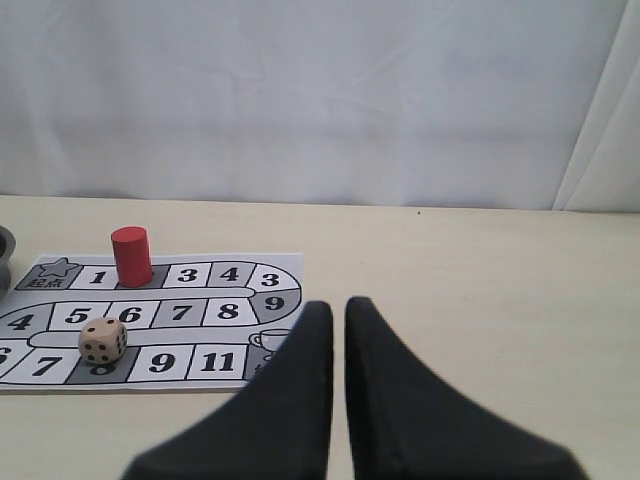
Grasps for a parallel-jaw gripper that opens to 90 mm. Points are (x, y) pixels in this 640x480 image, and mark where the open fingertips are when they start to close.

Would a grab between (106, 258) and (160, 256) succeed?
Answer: Yes

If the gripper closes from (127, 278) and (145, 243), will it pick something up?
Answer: Yes

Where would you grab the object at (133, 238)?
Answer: [[104, 264], [161, 255]]

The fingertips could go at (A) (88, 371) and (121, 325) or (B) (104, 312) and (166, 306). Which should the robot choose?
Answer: A

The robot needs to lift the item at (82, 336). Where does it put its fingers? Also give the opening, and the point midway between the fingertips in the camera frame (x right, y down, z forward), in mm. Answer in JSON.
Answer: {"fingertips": [[74, 345], [136, 349]], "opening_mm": 52, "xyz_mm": [-180, 108, 419]}

